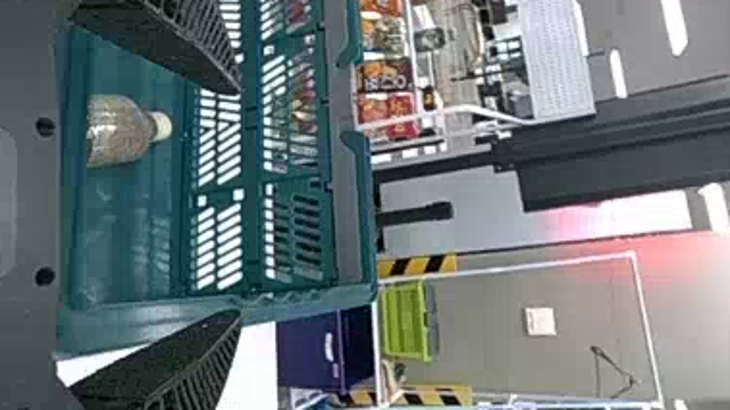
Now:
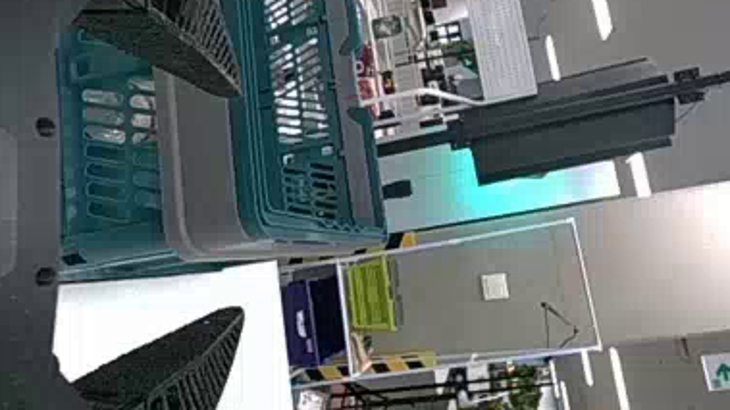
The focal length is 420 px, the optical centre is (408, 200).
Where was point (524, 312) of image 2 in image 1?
[572, 354]
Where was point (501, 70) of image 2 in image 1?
[554, 87]
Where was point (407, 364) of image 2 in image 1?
[441, 398]
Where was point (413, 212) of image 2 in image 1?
[455, 235]
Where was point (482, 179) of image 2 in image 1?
[528, 206]
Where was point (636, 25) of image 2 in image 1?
[716, 40]
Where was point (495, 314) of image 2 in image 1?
[540, 353]
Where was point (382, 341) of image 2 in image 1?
[414, 371]
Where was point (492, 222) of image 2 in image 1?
[545, 249]
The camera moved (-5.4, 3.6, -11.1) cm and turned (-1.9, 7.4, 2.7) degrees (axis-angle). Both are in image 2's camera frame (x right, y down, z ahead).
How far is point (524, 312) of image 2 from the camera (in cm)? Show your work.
Match in image 1: (572, 354)
Lens distortion: small
Without the rotation = (572, 354) rotated by (1.9, -7.4, -2.7) degrees = (517, 326)
Shift in y = 326 − 312 = 14 px
Pixels from centre = 326 − 200 = 126 px
Depth = (focal length × move down − pixels from centre × move ahead) / shift = (420 × 3.6 − 126 × (-11.1)) / 14 = (1512 − (-1398.6)) / 14 = 2910.6 / 14 = 207.9 cm
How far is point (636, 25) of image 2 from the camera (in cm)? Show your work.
Match in image 1: (716, 40)
Lens distortion: small
Without the rotation = (716, 40) rotated by (1.9, -7.4, -2.7) degrees = (635, 25)
Shift in x = 635 − 636 = -1 px, too small to triangulate
Depth ≈ 348.0 cm
